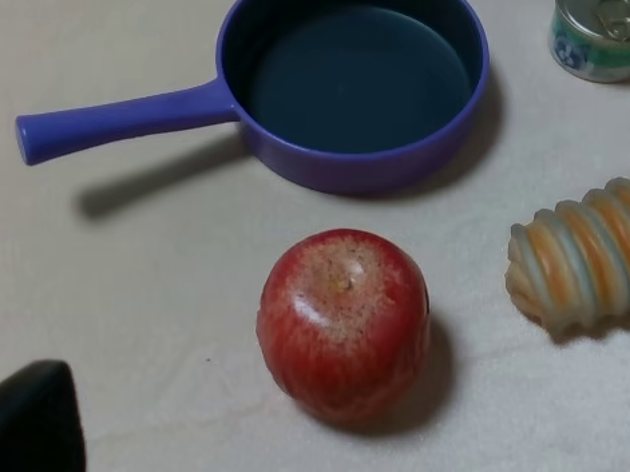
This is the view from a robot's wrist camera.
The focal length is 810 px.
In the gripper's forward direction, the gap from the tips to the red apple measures 7 inches.
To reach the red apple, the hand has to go left.
